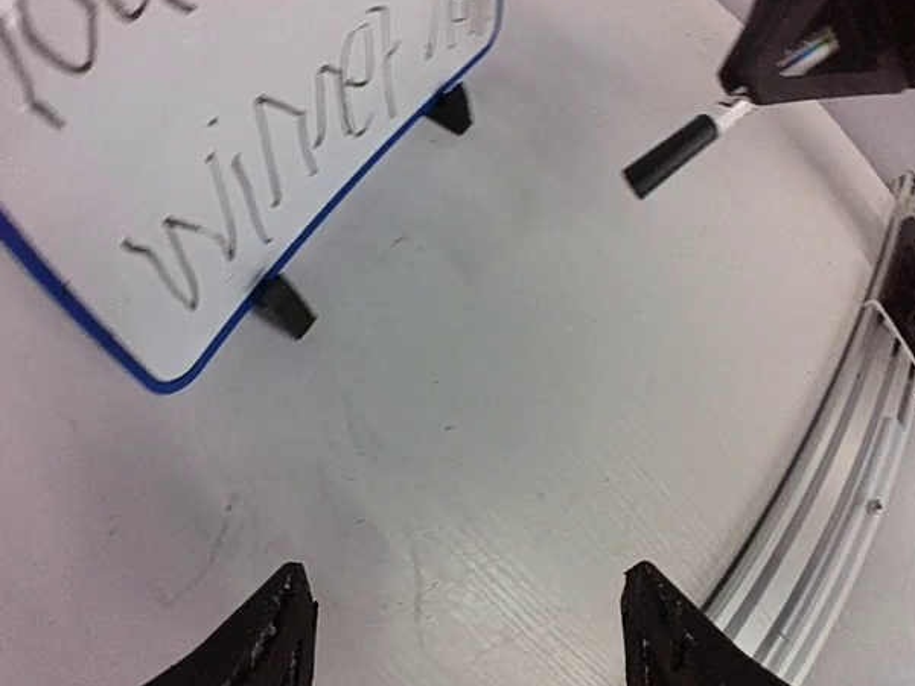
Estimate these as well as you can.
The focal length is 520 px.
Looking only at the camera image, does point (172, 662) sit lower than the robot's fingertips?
Yes
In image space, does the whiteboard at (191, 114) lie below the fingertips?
No
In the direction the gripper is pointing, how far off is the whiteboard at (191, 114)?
0.080 meters
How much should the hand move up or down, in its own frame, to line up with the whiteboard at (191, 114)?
0.088 meters up
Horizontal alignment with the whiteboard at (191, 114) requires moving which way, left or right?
Left
